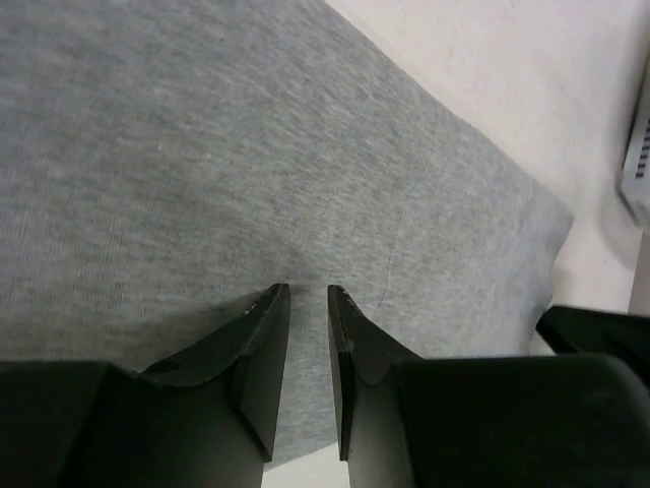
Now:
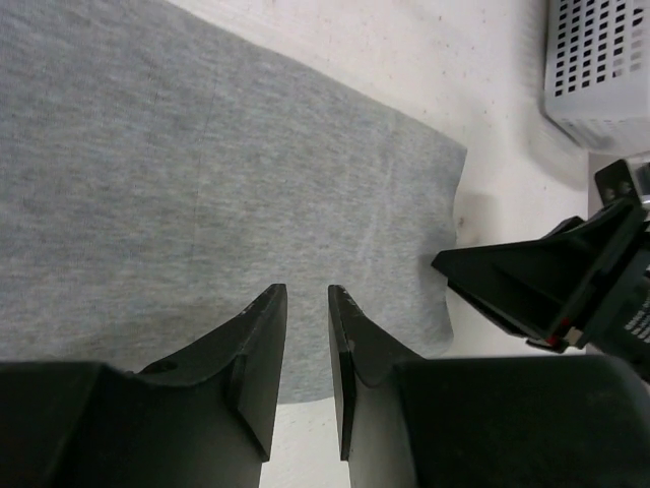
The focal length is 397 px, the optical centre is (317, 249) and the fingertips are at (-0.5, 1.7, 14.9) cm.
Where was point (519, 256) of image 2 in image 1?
[622, 326]
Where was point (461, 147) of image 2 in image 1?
[571, 214]
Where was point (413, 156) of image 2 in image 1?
[540, 221]
